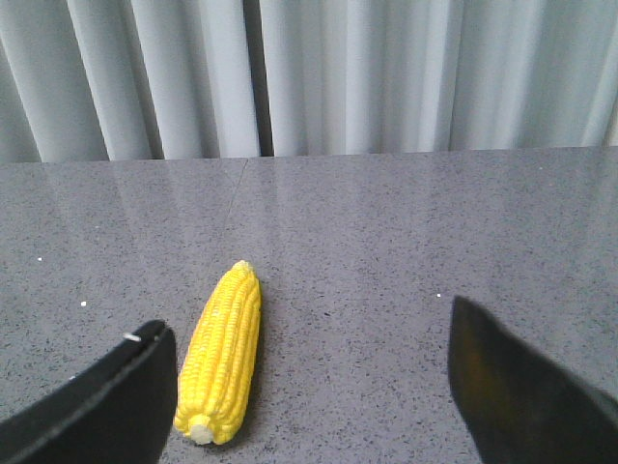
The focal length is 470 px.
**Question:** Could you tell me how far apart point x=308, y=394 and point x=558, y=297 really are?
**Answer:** about 24.9 cm

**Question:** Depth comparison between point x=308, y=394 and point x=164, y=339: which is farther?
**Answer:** point x=308, y=394

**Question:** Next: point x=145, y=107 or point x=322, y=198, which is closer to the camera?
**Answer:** point x=322, y=198

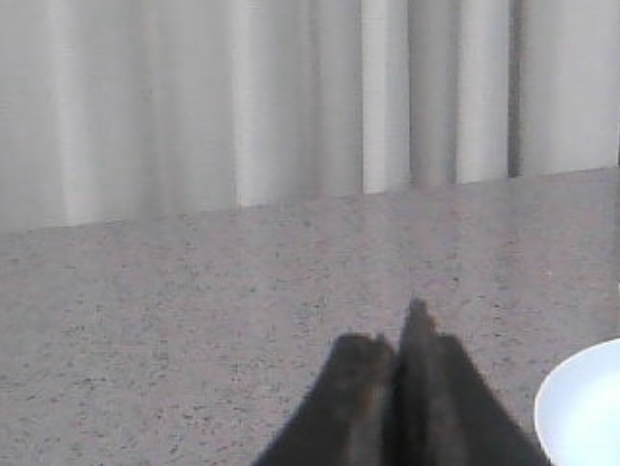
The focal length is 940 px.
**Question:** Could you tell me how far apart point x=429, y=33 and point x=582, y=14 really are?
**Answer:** about 13.9 cm

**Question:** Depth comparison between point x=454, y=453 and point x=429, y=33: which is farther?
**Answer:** point x=429, y=33

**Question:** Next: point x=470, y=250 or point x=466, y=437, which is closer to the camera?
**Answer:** point x=466, y=437

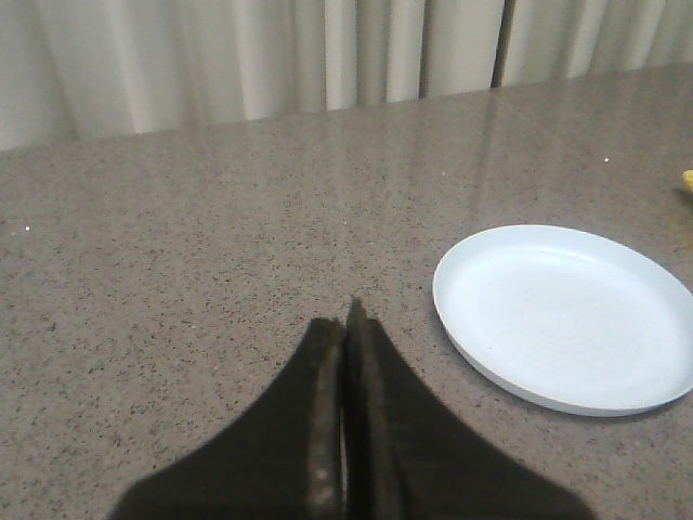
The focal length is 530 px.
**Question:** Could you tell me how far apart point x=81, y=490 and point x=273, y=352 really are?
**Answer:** about 13.2 cm

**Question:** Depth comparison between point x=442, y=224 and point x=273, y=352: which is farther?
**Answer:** point x=442, y=224

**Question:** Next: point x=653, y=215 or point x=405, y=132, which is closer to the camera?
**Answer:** point x=653, y=215

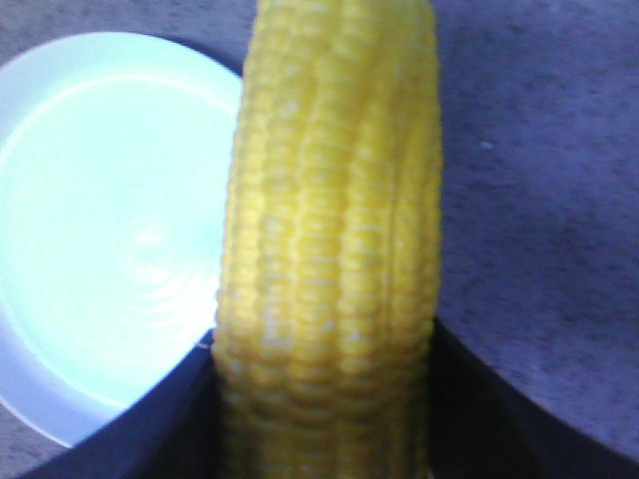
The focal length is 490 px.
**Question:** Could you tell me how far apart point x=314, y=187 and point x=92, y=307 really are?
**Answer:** about 18.9 cm

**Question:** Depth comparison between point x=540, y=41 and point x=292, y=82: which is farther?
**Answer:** point x=540, y=41

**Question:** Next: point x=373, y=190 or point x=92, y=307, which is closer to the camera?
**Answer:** point x=373, y=190

